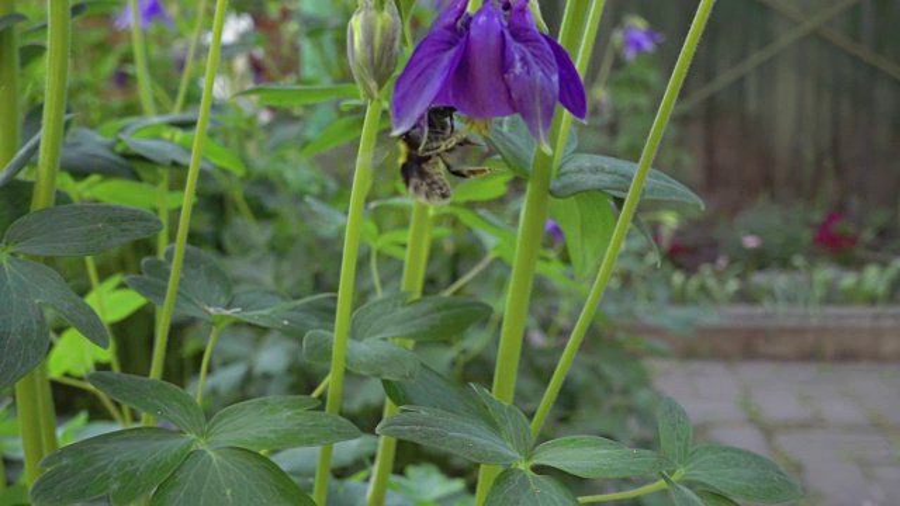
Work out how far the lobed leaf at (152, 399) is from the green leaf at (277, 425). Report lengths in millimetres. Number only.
27

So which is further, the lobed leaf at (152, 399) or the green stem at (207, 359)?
green stem

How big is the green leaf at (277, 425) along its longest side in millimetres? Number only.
30

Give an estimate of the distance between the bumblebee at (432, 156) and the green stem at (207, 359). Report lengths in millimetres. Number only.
77

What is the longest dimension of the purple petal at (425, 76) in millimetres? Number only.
27

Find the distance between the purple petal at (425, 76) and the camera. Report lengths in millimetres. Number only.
300

